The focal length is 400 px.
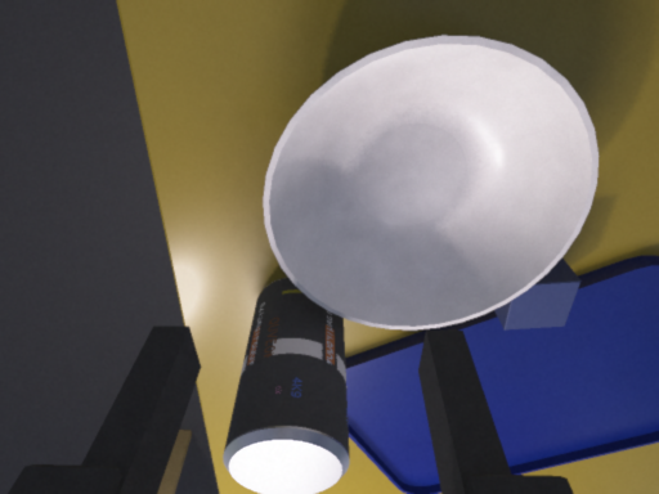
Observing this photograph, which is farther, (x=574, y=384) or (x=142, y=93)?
(x=574, y=384)

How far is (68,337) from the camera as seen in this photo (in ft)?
5.309

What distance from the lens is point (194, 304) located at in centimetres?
30.3

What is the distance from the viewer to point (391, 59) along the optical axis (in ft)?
0.559

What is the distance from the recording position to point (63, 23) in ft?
3.199

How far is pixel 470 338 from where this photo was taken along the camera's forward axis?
32.2 cm

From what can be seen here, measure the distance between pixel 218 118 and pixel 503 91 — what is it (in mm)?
150

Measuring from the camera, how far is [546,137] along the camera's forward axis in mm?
200

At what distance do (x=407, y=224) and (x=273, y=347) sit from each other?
0.374 ft

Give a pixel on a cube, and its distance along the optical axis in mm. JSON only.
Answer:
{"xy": [542, 301], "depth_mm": 249}

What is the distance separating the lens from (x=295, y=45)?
201mm

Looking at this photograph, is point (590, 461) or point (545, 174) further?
point (590, 461)

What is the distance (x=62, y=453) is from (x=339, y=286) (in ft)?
8.587

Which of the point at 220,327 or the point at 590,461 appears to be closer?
the point at 220,327

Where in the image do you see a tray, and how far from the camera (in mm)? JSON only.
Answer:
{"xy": [527, 382], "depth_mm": 355}

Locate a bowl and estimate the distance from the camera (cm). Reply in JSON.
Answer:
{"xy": [430, 183], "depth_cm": 24.1}

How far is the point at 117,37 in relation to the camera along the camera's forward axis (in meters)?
0.993

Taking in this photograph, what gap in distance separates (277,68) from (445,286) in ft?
0.538

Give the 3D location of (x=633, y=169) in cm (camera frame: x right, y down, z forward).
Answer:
(18.4, -4.7, 24.0)

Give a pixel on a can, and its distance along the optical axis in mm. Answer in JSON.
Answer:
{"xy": [290, 398], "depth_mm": 202}

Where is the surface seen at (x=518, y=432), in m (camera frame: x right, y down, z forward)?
(0.191, 0.188, 0.402)
